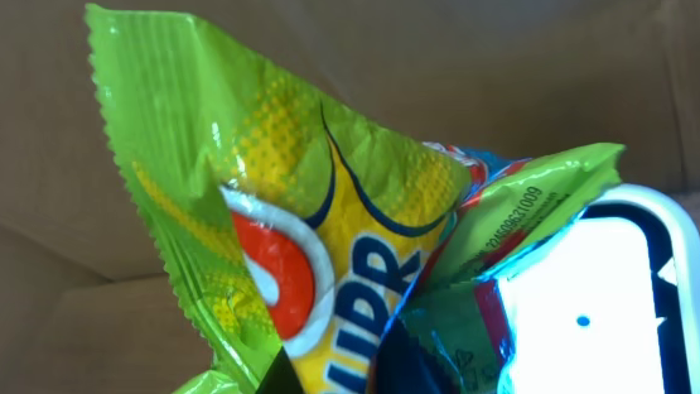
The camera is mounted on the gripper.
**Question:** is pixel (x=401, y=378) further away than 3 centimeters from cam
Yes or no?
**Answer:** Yes

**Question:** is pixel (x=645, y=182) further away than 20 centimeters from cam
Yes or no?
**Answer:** Yes

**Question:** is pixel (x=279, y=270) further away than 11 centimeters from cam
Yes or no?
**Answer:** No

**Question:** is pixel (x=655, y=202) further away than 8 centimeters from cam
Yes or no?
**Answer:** Yes

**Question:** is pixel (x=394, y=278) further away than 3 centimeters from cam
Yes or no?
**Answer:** Yes

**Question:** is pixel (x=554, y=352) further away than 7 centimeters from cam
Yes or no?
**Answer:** Yes

